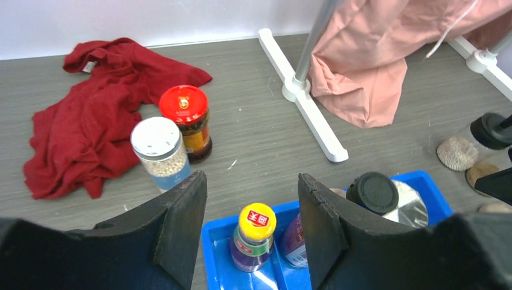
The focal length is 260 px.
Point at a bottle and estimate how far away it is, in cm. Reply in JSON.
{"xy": [484, 138], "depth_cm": 42.5}
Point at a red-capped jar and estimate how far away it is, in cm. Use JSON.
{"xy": [183, 101], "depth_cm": 35.9}
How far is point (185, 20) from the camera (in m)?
0.583
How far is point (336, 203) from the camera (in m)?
0.094
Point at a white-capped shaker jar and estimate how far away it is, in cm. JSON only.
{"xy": [157, 139], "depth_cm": 31.1}
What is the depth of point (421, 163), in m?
0.504
